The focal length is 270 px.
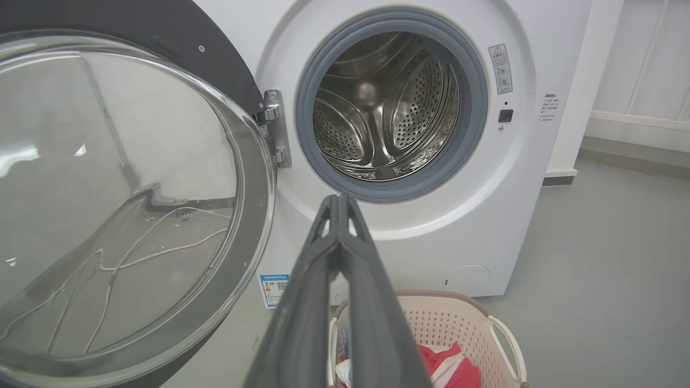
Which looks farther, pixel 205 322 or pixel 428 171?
pixel 428 171

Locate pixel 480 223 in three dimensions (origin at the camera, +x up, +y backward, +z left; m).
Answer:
(-0.077, -0.550, -0.287)

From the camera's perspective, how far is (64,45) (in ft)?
0.61

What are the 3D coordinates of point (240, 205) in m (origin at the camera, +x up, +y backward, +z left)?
(-0.025, -0.369, 0.143)

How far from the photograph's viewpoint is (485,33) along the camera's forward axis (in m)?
0.41

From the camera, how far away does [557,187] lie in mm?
1158

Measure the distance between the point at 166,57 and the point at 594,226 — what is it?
128.1cm

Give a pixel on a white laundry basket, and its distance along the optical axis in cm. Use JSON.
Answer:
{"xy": [480, 328], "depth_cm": 49.4}

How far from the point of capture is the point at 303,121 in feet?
1.54

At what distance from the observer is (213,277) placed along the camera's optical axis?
34.1cm

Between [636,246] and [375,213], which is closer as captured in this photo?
[375,213]

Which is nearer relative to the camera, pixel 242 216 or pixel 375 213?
pixel 242 216

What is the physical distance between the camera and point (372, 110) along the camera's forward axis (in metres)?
0.82

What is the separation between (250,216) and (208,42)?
21.9 cm

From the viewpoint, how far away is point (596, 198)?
1.05 m

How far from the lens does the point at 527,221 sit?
0.55m

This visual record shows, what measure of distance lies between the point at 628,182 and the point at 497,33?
4.310 ft

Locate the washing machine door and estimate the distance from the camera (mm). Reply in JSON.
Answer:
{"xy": [178, 32], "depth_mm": 270}

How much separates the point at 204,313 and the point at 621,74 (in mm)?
1949
